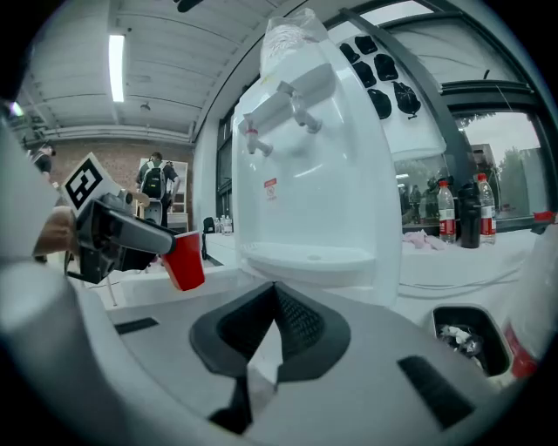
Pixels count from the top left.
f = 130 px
**Question:** Estimate depth: the surface at x=350, y=262. [cm] Digits only.
**Answer:** 12.3

**Question:** Estimate depth: the surface at x=230, y=135. [cm] Digits only.
**Answer:** 176.9

**Question:** Estimate depth: the cup at x=185, y=260. [cm] Digits only.
**Answer:** 15.1

**Question:** Estimate depth: the surface at x=244, y=148. [cm] Digits only.
**Answer:** 28.9

